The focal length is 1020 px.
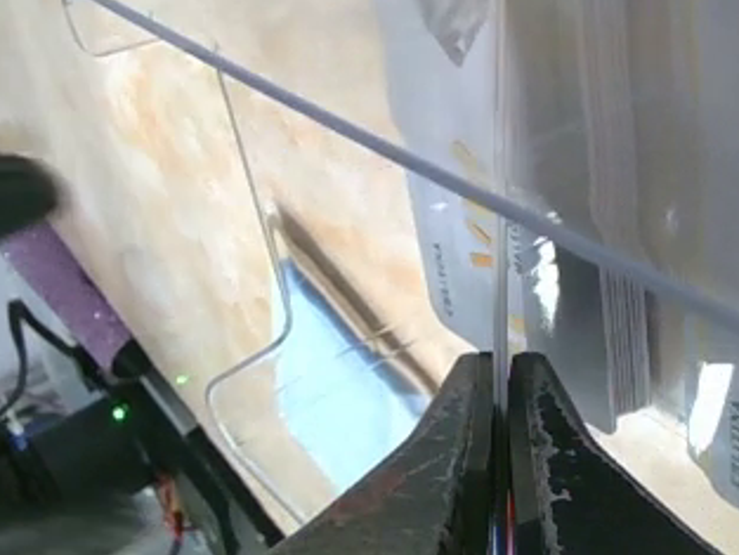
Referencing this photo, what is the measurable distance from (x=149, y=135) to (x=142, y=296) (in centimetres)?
16.0

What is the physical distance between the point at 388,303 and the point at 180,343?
26.0 cm

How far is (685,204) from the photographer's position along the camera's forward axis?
140mm

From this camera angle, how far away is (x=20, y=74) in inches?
21.49

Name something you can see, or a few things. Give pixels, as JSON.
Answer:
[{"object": "clear tray", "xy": [242, 128]}]

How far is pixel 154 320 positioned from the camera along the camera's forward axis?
539 mm

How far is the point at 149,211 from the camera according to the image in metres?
0.445

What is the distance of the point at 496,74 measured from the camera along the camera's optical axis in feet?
0.525

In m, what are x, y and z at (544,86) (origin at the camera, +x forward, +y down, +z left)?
(0.154, -0.029, -0.027)

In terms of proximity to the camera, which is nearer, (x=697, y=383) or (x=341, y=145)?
(x=697, y=383)

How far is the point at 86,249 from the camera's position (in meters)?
0.606

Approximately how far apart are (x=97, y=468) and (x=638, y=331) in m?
0.510

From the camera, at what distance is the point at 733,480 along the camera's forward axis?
0.515ft

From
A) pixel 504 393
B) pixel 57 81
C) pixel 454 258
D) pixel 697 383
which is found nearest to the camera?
pixel 504 393

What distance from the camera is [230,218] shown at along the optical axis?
14.09 inches

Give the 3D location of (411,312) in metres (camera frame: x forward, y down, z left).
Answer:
(0.264, 0.009, -0.012)

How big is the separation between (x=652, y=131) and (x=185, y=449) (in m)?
0.500

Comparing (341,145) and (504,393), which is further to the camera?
(341,145)
